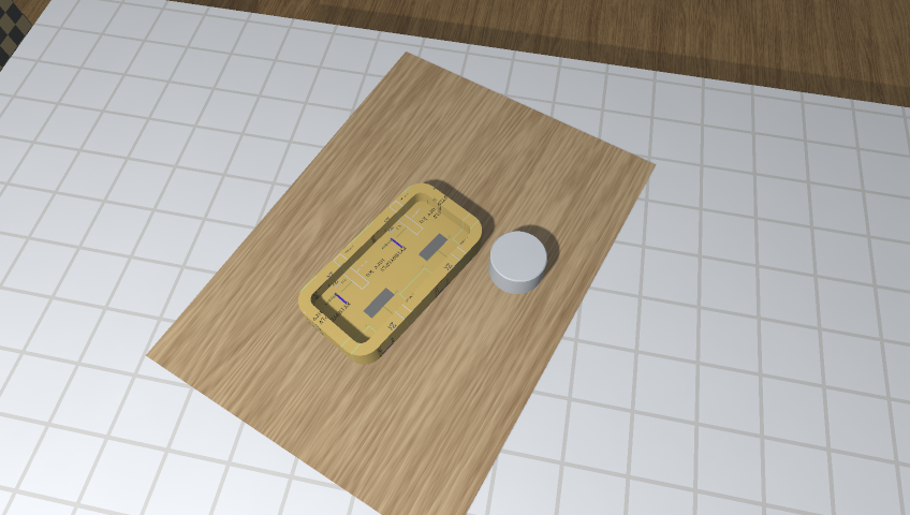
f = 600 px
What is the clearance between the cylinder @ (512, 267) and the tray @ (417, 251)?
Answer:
Approximately 1.0 cm
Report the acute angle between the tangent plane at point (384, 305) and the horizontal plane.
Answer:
Approximately 0°
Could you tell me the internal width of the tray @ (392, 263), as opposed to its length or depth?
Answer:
Approximately 4.7 cm
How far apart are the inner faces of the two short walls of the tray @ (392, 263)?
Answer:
Approximately 10.4 cm
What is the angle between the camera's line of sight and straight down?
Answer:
Approximately 26°
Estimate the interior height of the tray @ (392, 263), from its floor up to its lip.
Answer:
Approximately 1.1 cm
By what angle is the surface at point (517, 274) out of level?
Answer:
Approximately 1°
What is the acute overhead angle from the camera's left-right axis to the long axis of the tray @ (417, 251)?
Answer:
Approximately 50°
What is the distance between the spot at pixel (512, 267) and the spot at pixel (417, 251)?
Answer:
Approximately 6.4 cm
